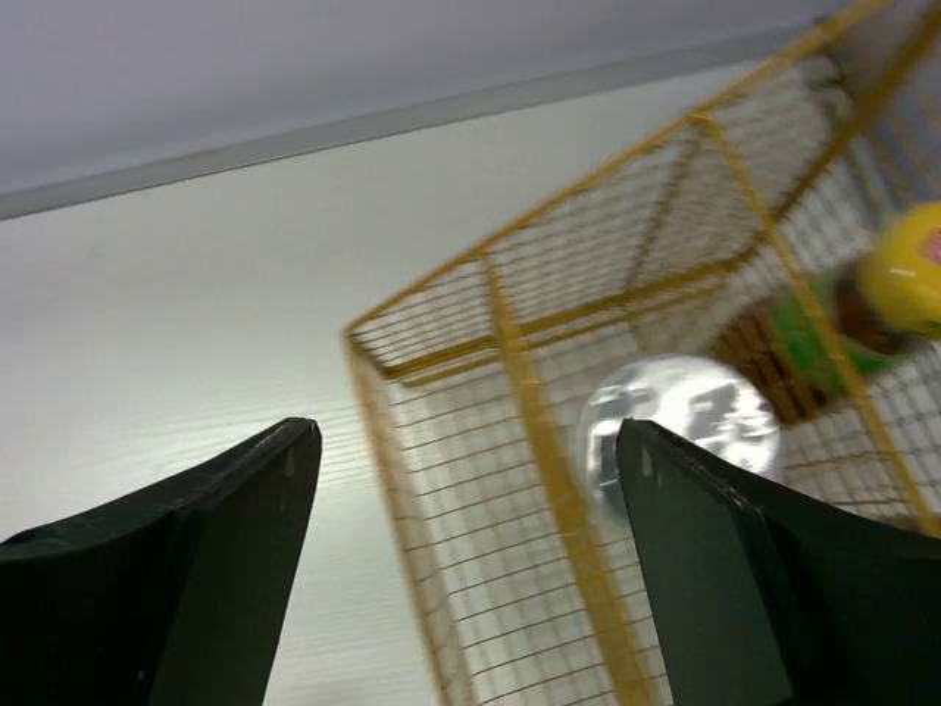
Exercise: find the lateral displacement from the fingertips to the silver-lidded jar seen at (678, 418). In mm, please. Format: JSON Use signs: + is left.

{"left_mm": -62}

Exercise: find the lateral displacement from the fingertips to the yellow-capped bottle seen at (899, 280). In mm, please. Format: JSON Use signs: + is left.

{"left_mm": -103}

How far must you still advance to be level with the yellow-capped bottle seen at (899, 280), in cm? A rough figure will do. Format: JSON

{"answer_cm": 2}

